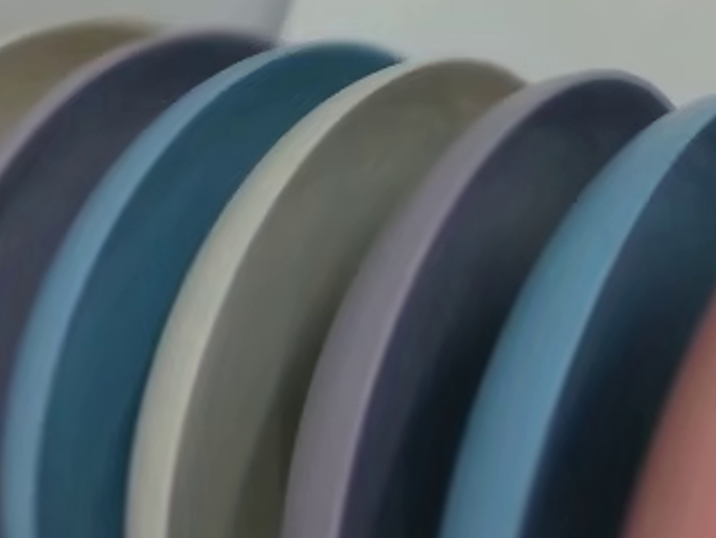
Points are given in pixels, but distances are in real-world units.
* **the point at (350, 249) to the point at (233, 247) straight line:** 3.7 cm.
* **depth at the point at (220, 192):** 32.2 cm.
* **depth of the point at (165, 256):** 31.2 cm.
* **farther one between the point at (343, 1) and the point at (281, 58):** The point at (343, 1).
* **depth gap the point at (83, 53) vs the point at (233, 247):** 7.4 cm.
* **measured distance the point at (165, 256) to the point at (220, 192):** 2.1 cm.
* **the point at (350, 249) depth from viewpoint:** 32.0 cm.
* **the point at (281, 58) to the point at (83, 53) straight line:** 5.8 cm.
